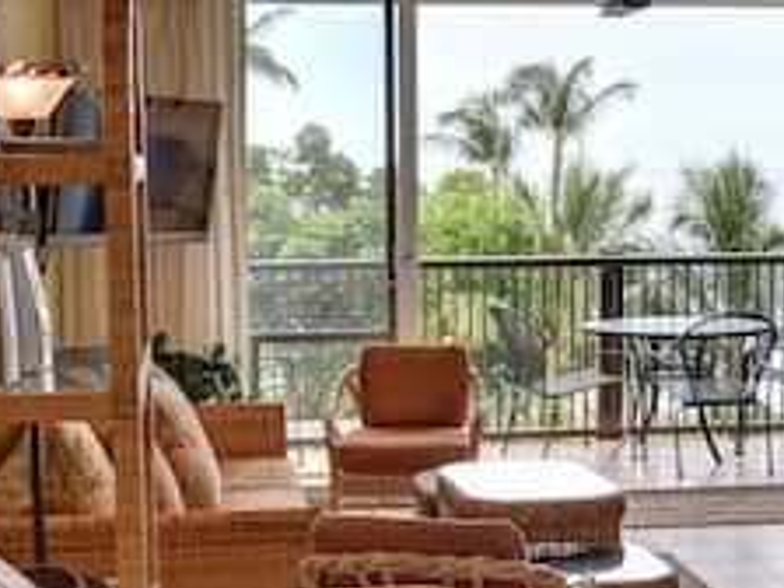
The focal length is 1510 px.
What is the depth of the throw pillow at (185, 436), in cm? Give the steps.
Opposite edges: (151, 368), (214, 508)
Physical size: about 41.7 cm
Apparent size = sqrt((214 - 151)^2 + (508 - 368)^2) = 154 px
Distance = focal length * physical size / apparent size = 1510 * 41.7 / 154 = 408.9 cm
